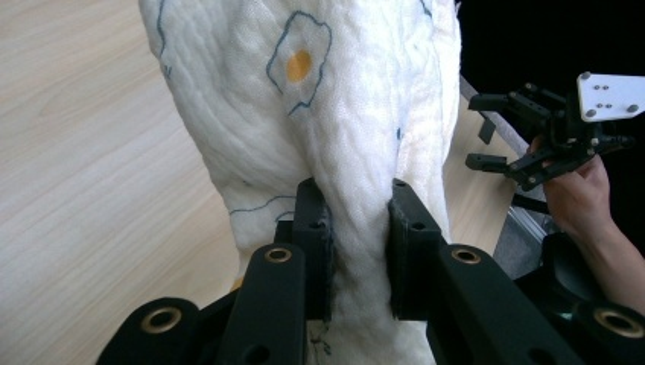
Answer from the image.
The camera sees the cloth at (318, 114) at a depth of 8.7 centimeters.
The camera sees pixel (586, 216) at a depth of 38.5 centimeters.
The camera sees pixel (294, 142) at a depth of 9.7 centimeters.
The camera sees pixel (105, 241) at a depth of 23.7 centimeters.
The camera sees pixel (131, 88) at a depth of 27.8 centimeters.
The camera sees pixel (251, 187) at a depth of 11.8 centimeters.
